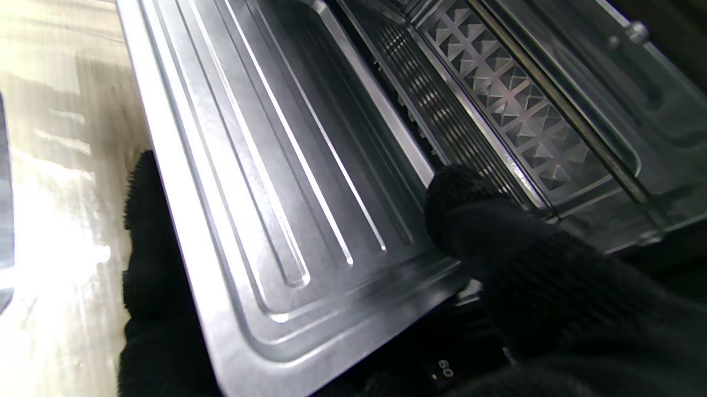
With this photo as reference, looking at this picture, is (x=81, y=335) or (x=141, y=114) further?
(x=141, y=114)

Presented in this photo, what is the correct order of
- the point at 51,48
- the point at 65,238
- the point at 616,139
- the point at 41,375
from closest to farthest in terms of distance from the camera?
the point at 41,375, the point at 65,238, the point at 51,48, the point at 616,139

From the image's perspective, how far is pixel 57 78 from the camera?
0.154 metres

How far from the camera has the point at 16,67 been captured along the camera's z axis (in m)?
0.144

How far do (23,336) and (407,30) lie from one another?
0.335 meters

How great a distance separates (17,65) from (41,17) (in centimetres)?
4.3

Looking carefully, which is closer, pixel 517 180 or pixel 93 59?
pixel 93 59

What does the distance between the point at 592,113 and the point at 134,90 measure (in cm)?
29.1

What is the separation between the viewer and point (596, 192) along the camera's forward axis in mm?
204

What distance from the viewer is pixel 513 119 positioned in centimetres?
23.8

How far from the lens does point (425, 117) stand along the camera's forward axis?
11.42 inches

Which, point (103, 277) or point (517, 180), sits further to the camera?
point (517, 180)

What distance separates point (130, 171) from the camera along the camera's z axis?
0.501 feet

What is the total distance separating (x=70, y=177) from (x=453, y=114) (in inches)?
10.56

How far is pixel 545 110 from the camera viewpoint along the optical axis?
0.725ft

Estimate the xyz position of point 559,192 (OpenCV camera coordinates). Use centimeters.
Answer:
(16.0, -0.4, 22.0)

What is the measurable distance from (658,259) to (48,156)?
0.219 meters

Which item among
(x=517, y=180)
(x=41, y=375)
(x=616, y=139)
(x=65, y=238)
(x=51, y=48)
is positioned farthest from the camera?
(x=517, y=180)

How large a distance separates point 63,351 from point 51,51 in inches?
6.13

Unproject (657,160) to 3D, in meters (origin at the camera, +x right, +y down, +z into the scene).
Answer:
(0.185, -0.022, 0.174)

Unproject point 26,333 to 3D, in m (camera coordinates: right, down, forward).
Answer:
(-0.109, 0.047, 0.102)

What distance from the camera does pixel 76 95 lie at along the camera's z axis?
0.510ft

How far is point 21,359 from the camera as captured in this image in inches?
3.85
